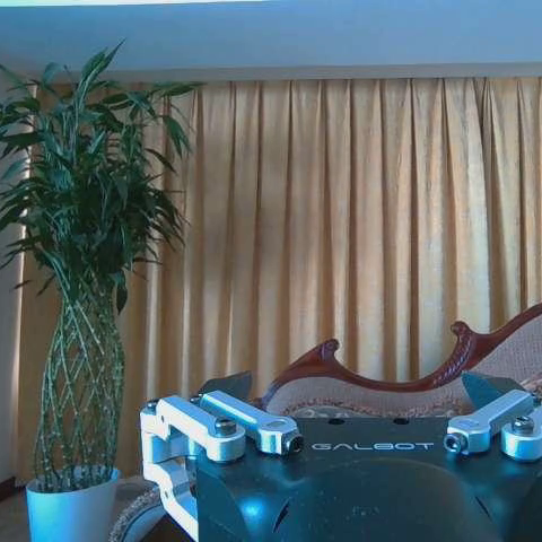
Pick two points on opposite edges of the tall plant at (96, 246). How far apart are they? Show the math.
Real size ≈ 155.5 cm
Opposite edges: (81, 70), (115, 452)
Size in pixels = √((115 − 81)² + (452 − 70)²) = 384 px
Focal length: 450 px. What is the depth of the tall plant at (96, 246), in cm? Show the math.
Depth = focal length × real size ÷ size in pixels = 450 × 155.5 ÷ 384 = 182.2 cm
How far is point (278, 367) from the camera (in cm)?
247.9
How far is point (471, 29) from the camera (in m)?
1.97
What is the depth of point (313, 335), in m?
2.45
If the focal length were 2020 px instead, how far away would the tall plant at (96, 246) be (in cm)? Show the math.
Depth = focal length × real size ÷ size in pixels = 2020 × 155.5 ÷ 384 = 818.0 cm
